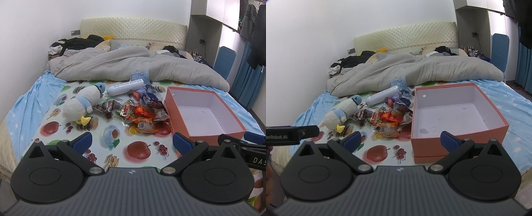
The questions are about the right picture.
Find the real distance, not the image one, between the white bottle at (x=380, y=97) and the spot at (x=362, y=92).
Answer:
~26.4 centimetres.
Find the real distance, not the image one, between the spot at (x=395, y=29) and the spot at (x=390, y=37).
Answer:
~17.6 centimetres.
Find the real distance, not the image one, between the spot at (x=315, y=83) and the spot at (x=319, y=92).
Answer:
~16.4 centimetres.
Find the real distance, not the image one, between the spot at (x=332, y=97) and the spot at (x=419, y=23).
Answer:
~175.7 centimetres.
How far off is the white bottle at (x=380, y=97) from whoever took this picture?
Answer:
~73.8 centimetres.
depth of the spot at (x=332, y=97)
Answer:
~98.8 centimetres.
